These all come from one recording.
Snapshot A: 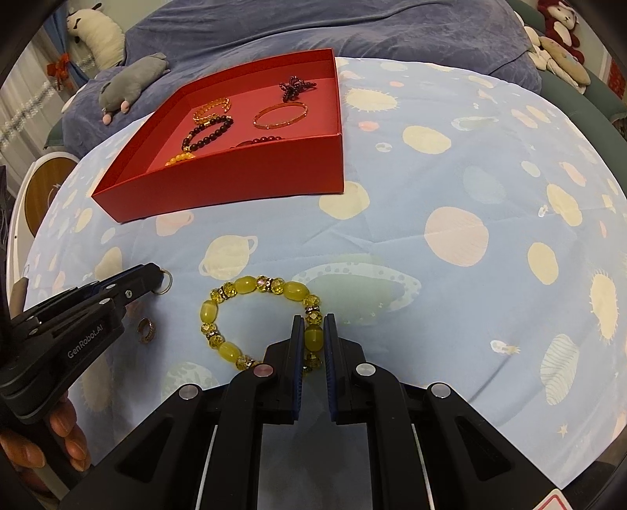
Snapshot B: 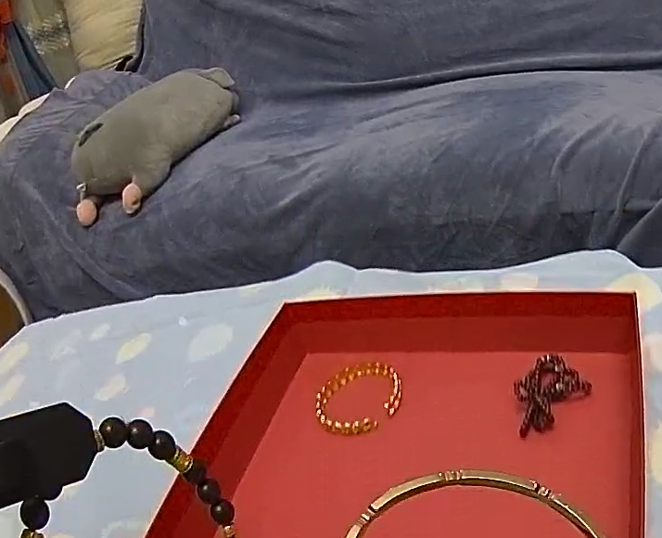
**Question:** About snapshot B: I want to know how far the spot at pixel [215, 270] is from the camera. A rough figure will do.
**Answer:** The z-distance from the camera to the spot at pixel [215, 270] is 105cm.

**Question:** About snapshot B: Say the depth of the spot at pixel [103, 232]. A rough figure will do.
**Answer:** The camera is separated from the spot at pixel [103, 232] by 114cm.

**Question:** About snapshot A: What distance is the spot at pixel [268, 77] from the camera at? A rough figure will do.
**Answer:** The spot at pixel [268, 77] has a depth from the camera of 27cm.

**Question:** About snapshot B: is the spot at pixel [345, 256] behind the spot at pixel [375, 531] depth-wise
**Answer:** yes

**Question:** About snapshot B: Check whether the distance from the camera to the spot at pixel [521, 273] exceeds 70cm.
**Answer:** no

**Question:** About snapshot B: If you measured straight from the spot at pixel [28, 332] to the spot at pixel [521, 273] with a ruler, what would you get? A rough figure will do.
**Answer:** The estimated distance from the spot at pixel [521, 273] to the spot at pixel [28, 332] is 62cm.

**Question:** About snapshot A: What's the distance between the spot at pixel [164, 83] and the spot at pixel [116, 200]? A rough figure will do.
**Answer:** As the crow flies, the spot at pixel [164, 83] to the spot at pixel [116, 200] is 94cm.

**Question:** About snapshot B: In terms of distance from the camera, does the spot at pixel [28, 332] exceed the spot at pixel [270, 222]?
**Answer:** no

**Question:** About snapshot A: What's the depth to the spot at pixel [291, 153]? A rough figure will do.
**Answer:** The distance from the camera to the spot at pixel [291, 153] is 13cm.

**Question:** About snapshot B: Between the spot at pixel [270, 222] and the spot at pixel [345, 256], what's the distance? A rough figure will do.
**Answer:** The spot at pixel [270, 222] and the spot at pixel [345, 256] are 14cm apart.

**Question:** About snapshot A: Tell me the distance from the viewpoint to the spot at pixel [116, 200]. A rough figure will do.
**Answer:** The spot at pixel [116, 200] has a depth from the camera of 16cm.

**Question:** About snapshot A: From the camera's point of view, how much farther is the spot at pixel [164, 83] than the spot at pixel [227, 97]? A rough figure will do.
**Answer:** Compared with the spot at pixel [227, 97], the spot at pixel [164, 83] is farther from the lens by 36cm.

